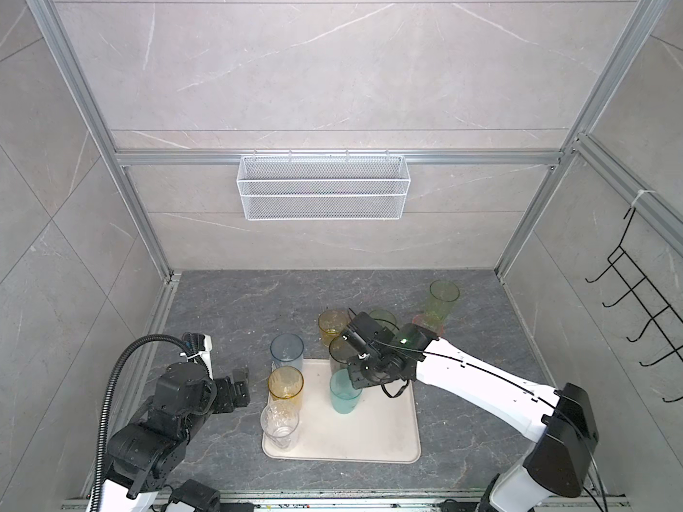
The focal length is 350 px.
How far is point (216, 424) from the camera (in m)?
0.890
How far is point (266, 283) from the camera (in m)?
1.208
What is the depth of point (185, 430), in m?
0.510
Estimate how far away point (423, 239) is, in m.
1.173
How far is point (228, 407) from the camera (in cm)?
61.3
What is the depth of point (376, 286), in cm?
119.8
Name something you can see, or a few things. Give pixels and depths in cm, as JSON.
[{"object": "short clear glass", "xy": [279, 417], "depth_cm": 84.9}, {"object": "tall blue glass", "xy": [287, 345], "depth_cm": 87.4}]
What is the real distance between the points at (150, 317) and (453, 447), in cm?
99.2
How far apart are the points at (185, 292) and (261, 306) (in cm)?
26.9
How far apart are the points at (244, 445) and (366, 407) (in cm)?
32.2
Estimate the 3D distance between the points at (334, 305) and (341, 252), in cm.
19.7
